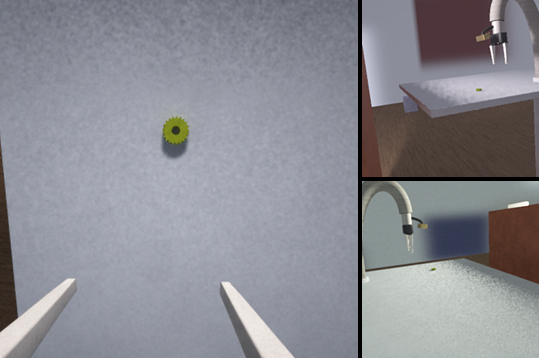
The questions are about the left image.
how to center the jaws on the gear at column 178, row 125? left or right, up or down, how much Right: 25mm / up: 121mm.
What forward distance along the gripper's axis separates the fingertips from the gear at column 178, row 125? Around 106mm.
